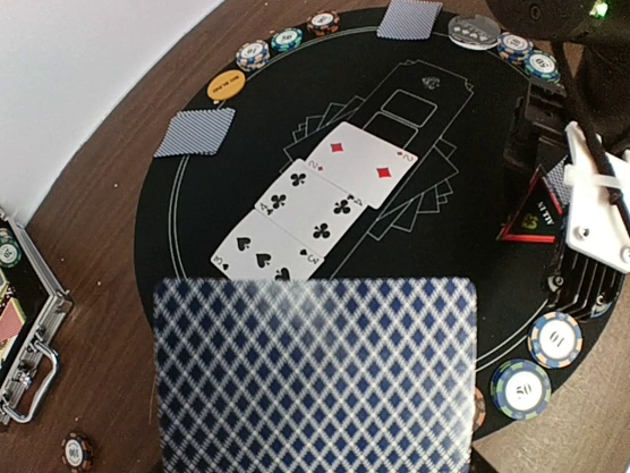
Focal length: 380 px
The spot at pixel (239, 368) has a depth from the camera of 6 centimetres.
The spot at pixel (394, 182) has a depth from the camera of 31 centimetres.
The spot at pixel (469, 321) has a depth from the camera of 7 centimetres.
